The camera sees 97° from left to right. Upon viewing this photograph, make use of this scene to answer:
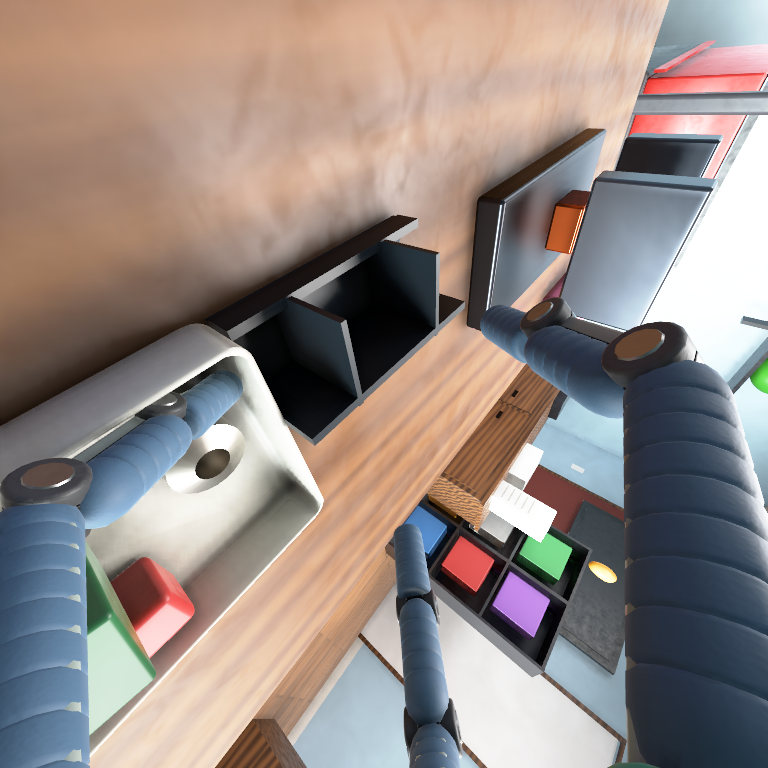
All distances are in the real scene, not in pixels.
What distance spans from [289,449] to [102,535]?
0.085 m

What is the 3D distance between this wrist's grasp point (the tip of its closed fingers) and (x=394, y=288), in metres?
0.083

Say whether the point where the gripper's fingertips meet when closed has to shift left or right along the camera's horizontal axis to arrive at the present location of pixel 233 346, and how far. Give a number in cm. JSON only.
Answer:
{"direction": "left", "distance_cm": 5.3}

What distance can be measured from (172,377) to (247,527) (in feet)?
0.457

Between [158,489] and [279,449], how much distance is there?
6.1cm

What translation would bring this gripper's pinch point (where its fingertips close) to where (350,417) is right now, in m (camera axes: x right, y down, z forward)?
(-0.023, 0.007, 0.100)

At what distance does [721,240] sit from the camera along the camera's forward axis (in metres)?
2.613

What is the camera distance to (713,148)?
323mm

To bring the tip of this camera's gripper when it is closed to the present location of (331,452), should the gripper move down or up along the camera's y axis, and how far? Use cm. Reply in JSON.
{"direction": "down", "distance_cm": 3.5}

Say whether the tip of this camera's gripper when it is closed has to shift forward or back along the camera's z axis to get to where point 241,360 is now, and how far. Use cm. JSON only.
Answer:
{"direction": "back", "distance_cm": 3.0}

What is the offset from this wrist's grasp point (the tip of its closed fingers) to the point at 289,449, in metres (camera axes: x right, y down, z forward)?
(-0.047, 0.016, 0.015)

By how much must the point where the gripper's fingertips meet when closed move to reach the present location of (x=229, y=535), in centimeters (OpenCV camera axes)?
(-9.2, 7.5, 4.4)

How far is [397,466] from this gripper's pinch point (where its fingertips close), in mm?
229

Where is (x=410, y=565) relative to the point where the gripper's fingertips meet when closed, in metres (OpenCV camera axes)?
(0.016, 0.069, -0.002)

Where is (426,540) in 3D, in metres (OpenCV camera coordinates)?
(0.342, 1.260, 2.729)

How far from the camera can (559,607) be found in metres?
2.397

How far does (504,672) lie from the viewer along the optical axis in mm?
3067

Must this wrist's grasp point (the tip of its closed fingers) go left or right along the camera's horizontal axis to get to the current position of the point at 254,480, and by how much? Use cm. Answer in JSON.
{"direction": "left", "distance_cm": 7.6}

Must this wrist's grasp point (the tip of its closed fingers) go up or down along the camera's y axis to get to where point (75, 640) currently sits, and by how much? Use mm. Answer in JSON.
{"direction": "down", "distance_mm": 23}

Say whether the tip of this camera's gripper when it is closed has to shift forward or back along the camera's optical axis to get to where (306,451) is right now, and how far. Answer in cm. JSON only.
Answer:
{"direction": "forward", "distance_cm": 7.4}
